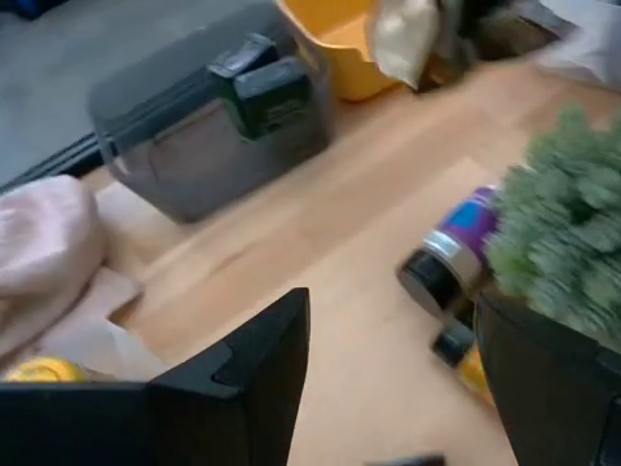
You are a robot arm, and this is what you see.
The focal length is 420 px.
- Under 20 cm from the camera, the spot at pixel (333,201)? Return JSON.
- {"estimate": false}
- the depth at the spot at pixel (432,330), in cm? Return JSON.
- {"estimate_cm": 30.8}
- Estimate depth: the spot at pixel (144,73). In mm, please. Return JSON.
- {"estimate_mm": 415}
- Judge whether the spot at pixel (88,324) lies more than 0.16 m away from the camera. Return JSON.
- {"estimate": true}
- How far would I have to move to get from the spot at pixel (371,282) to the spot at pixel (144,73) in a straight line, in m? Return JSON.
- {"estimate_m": 0.295}
